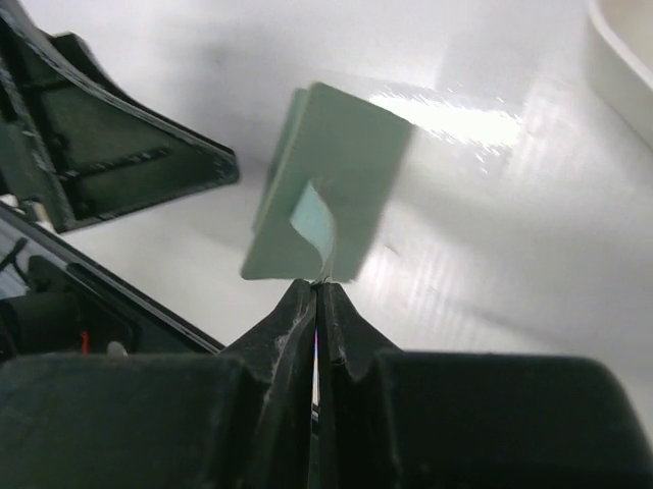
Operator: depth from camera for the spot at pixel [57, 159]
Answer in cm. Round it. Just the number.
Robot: 17
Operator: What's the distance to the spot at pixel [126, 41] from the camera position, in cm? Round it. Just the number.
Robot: 35
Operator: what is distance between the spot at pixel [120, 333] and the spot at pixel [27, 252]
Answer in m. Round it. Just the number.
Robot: 0.20
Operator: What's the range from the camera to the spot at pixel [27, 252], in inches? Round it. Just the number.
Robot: 18
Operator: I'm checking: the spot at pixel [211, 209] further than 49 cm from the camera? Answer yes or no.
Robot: no
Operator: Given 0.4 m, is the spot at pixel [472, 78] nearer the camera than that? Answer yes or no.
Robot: yes
